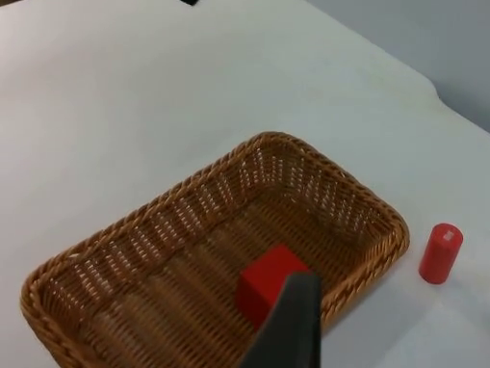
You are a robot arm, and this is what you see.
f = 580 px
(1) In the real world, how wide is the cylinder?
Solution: roughly 2.9 cm
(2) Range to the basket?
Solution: roughly 50.6 cm
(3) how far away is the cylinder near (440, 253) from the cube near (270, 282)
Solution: roughly 16.9 cm
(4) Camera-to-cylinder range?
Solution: roughly 55.0 cm
